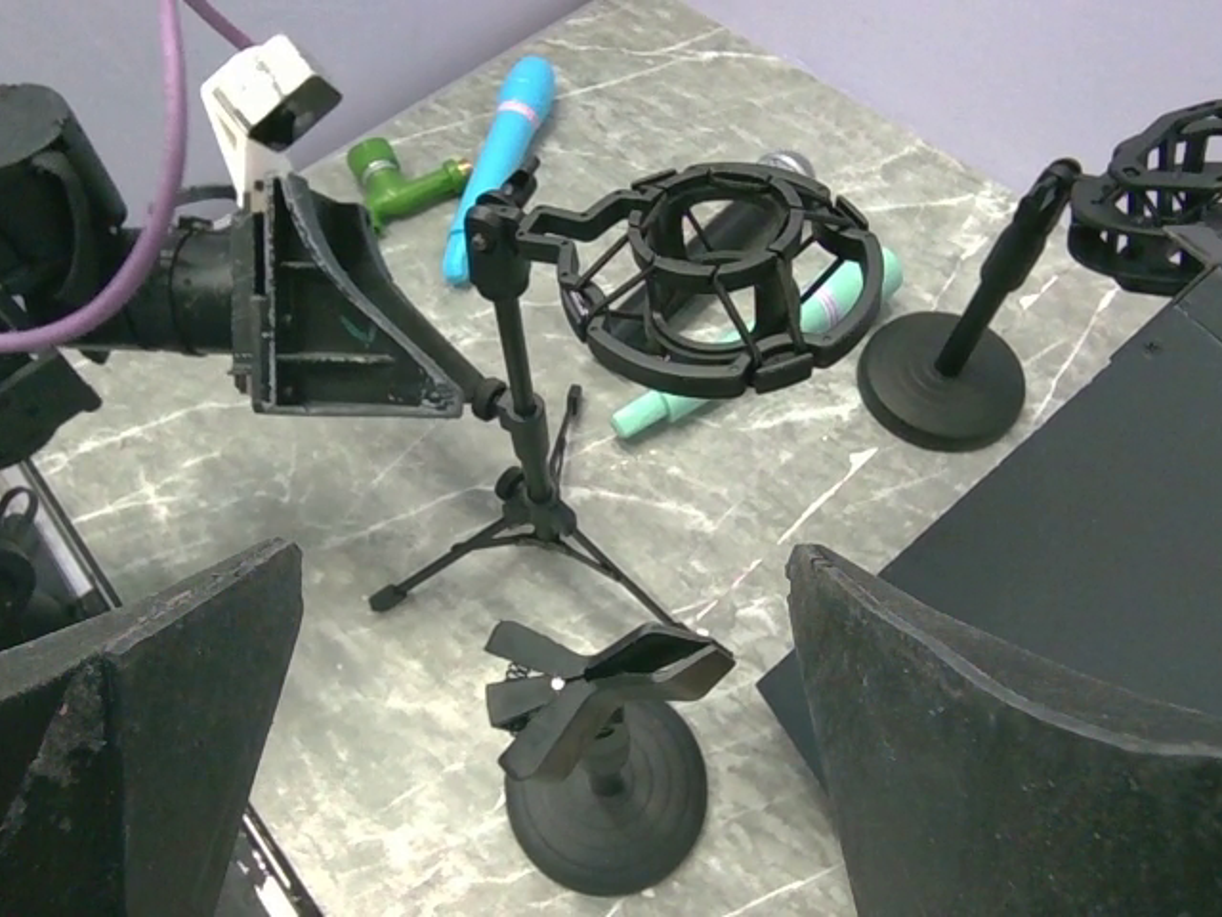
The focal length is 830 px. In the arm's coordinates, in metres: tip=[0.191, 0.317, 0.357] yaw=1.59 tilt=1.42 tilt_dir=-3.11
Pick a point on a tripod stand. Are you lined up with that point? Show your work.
Tripod stand: at (537, 520)
Going straight down, the gripper lands at: (584, 730)
Gap right in the picture ≈ -0.038 m
Gap up in the picture ≈ 0.160 m
Picture right, in the arm's axes = (cos(yaw), sin(yaw)) = (cos(1.59), sin(1.59)) = (-0.019, 1.000)
Picture up, in the arm's axes = (-sin(yaw), cos(yaw)) = (-1.000, -0.019)
Move = gap right × picture right + gap up × picture up = -0.038 × (-0.019, 1.000) + 0.160 × (-1.000, -0.019) = (-0.159, -0.041) m
Goal = tip + move = (0.191, 0.317) + (-0.159, -0.041) = (0.032, 0.276) m
Length of the move = √((-0.159)² + (-0.041)²) = 0.164 m
Lined up (within 0.02 m)? 0.164 ≥ 0.02, so no
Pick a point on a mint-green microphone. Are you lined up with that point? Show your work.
Mint-green microphone: at (632, 421)
Going straight down, the gripper lands at: (584, 730)
Gap right in the picture ≈ 0.021 m
Gap up in the picture ≈ 0.243 m
Picture right, in the arm's axes = (cos(yaw), sin(yaw)) = (cos(1.59), sin(1.59)) = (-0.019, 1.000)
Picture up, in the arm's axes = (-sin(yaw), cos(yaw)) = (-1.000, -0.019)
Move = gap right × picture right + gap up × picture up = 0.021 × (-0.019, 1.000) + 0.243 × (-1.000, -0.019) = (-0.243, 0.016) m
Goal = tip + move = (0.191, 0.317) + (-0.243, 0.016) = (-0.052, 0.333) m
Length of the move = √((-0.243)² + 0.016²) = 0.244 m
Lined up (within 0.02 m)? 0.244 ≥ 0.02, so no
